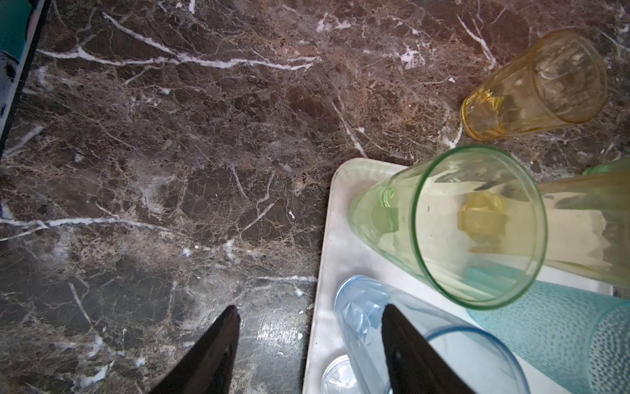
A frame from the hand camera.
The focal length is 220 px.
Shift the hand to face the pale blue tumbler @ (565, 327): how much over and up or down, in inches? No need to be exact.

right: 8 inches, down: 3 inches

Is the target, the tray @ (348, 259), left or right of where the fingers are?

right

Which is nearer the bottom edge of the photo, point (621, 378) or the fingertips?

point (621, 378)

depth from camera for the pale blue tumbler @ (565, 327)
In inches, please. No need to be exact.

7 inches

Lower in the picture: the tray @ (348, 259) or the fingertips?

the fingertips

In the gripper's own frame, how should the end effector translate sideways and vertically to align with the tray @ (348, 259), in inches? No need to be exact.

right: 2 inches, down: 4 inches

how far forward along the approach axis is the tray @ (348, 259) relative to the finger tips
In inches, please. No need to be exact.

5 inches

